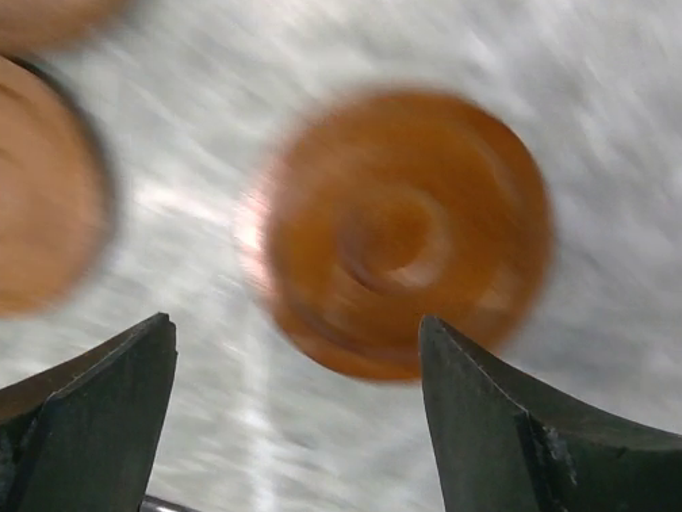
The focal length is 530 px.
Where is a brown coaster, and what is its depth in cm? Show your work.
Location: (402, 210)
Edges: (258, 287), (540, 177)
Span in pixels = √((540 − 258)² + (287 − 177)²) = 303 px
Real span ≈ 11.2 cm
Depth = focal length × real span / span in pixels = 530 × 11.2 / 303 = 19.6 cm
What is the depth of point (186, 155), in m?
0.207
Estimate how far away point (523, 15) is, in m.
0.174
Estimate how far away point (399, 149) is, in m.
0.190
